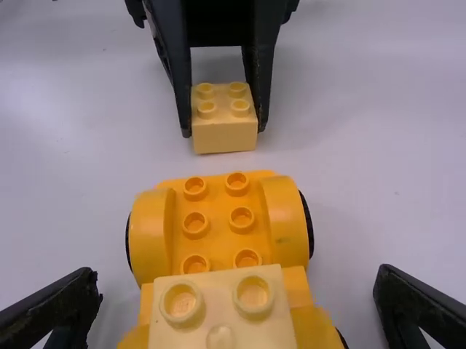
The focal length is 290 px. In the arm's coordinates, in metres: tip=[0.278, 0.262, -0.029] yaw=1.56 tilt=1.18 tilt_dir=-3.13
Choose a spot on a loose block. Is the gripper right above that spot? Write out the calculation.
Loose block: at (223, 137)
Going straight down, the gripper lands at: (235, 282)
Error right in the image ≈ -0.006 m
Error up in the image ≈ 0.074 m
Image right, in the arm's axes = (cos(yaw), sin(yaw)) = (cos(1.56), sin(1.56)) = (0.011, 1.000)
Image up, in the arm's axes = (-sin(yaw), cos(yaw)) = (-1.000, 0.011)
Move = error right * image right + error up * image up = -0.006 * (0.011, 1.000) + 0.074 * (-1.000, 0.011) = (-0.074, -0.005) m
New position = tip + move = (0.278, 0.262) + (-0.074, -0.005) = (0.204, 0.257) m
Distance to move = sqrt((-0.074)^2 + (-0.005)^2) = 0.074 m
Lined up (within 0.02 m)? 0.074 >= 0.02, so no
